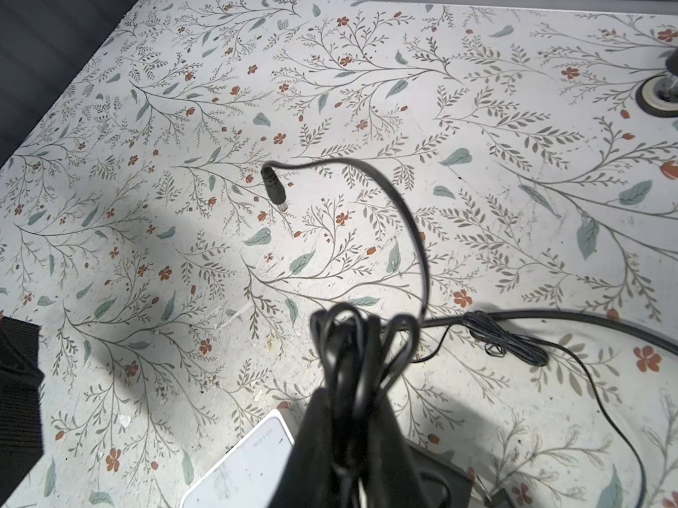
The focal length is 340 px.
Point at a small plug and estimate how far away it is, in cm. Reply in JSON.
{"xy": [272, 185], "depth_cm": 38.8}
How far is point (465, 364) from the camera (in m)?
0.273
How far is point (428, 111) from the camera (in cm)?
38.3
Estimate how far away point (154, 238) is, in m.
0.422
